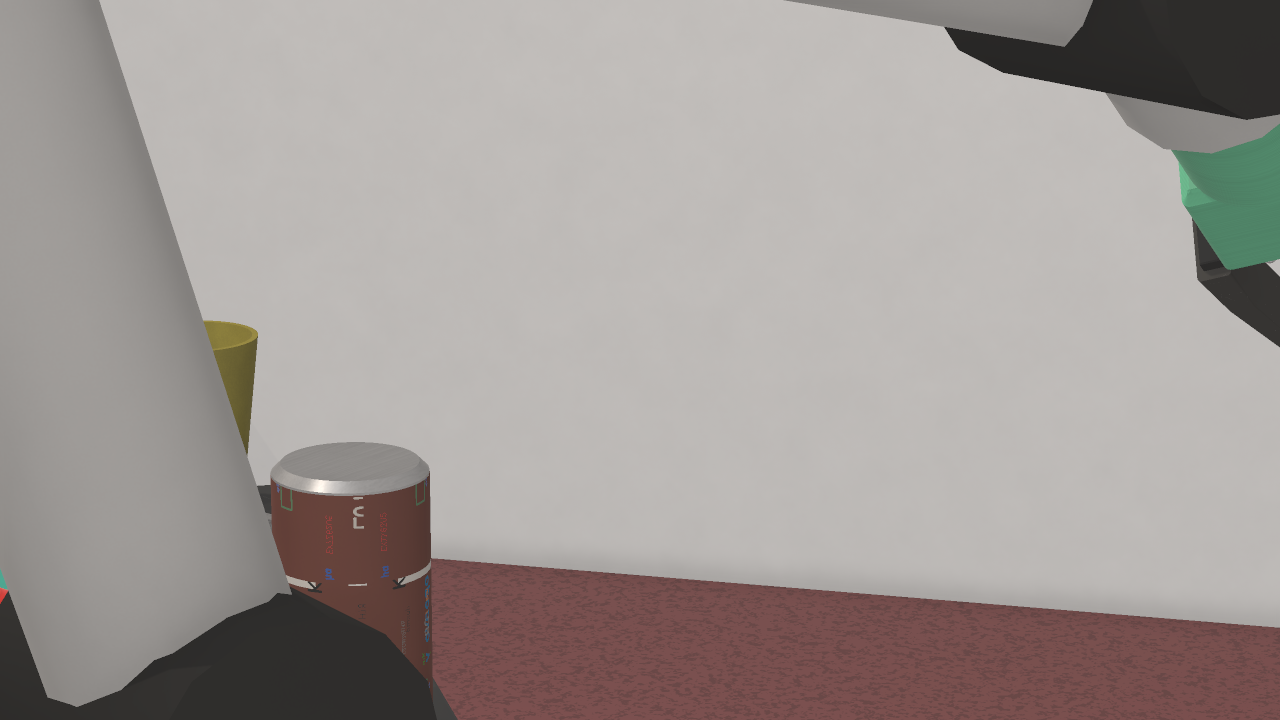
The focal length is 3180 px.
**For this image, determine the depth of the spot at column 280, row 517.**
Its depth is about 4.3 ft.

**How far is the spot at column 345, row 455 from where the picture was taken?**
It's 4.4 ft away.

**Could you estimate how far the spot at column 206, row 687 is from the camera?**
2.8 ft from the camera.

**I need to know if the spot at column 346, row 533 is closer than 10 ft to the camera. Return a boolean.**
True

